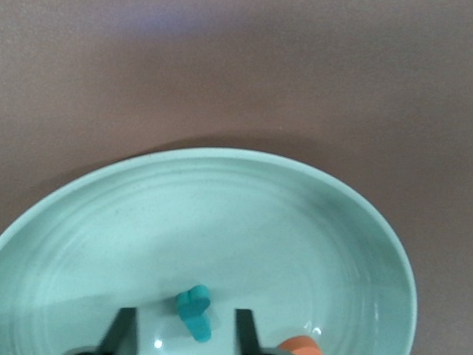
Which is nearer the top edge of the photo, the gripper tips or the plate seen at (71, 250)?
The plate seen at (71, 250).

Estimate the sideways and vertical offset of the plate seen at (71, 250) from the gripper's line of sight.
Left by 4.9 cm, up by 3.5 cm.

